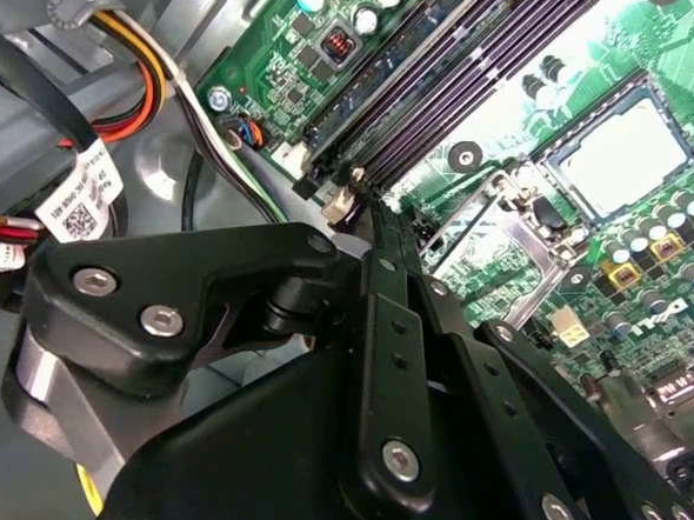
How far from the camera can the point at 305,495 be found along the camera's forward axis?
2.36 inches

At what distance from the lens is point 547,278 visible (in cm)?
18.3

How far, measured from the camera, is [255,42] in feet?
0.47

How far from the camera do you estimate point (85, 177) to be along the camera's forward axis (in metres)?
0.09

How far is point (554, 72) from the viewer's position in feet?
0.48

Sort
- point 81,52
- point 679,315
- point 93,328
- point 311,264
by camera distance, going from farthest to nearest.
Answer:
point 679,315 > point 81,52 > point 311,264 > point 93,328

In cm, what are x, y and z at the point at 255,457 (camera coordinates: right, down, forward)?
(-1.2, 2.6, 6.2)

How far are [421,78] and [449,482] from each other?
118 mm

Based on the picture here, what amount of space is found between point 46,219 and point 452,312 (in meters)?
0.09

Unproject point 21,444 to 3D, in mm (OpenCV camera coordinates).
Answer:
(-109, 62, 154)

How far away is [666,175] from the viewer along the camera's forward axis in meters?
0.16

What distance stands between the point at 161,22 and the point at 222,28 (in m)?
0.02

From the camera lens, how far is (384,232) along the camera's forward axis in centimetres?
14.3

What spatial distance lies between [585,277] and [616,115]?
0.07 m

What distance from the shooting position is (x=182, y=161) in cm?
17.5

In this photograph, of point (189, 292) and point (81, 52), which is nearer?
point (189, 292)

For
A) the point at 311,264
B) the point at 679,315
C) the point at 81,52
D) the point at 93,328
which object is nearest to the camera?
the point at 93,328

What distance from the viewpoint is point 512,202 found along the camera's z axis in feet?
0.56

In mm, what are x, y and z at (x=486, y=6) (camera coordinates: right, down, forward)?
(40, -73, 133)

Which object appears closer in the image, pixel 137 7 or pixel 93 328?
pixel 93 328

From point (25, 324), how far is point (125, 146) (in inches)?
4.58

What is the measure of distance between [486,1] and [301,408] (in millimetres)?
123

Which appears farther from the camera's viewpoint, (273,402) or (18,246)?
(18,246)
